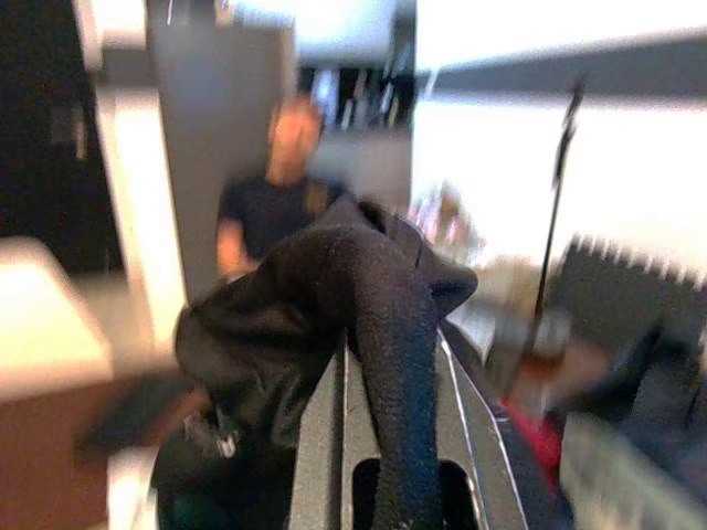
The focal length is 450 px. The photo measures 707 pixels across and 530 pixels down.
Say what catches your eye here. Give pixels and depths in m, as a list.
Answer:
- black cloth (365, 298): 0.086 m

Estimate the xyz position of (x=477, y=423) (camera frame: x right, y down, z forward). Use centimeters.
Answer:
(2.0, 2.7, 7.4)

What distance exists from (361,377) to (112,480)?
49.0 cm

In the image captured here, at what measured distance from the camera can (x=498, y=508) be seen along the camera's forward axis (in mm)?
65

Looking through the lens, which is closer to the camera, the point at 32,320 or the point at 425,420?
the point at 425,420

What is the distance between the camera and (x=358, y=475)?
0.068m

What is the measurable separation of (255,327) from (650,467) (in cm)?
32.7

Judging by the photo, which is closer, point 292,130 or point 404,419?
point 404,419

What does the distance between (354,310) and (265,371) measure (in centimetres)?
5.4

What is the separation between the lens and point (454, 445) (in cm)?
7.1

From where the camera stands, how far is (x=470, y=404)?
0.078m

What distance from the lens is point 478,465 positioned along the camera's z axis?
0.068m

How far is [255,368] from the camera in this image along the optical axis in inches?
5.29

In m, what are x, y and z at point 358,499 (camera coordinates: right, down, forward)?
(0.000, 0.035, 0.067)

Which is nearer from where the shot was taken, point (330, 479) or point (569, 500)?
point (330, 479)

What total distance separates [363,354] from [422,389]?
0.012 m

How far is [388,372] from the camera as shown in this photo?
7.6 cm

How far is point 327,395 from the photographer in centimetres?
7.8
